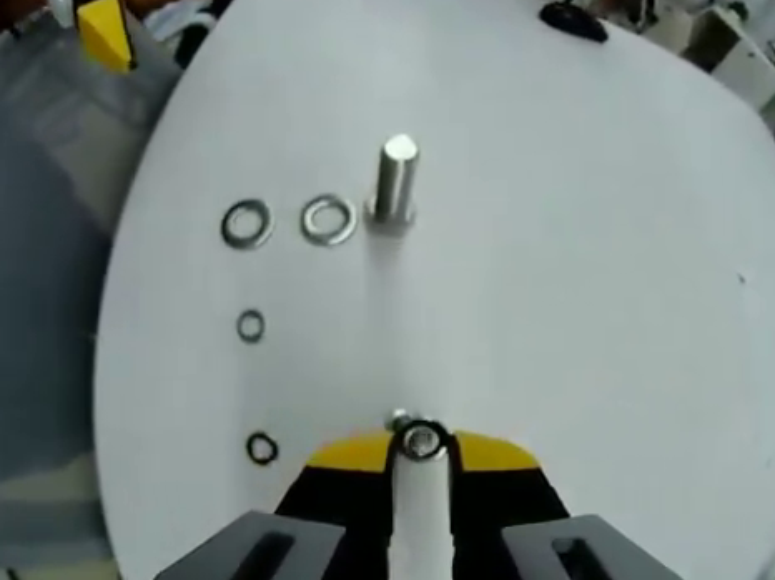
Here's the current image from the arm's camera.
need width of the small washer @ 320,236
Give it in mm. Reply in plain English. The small washer @ 320,236 has a width of 35 millimetres.
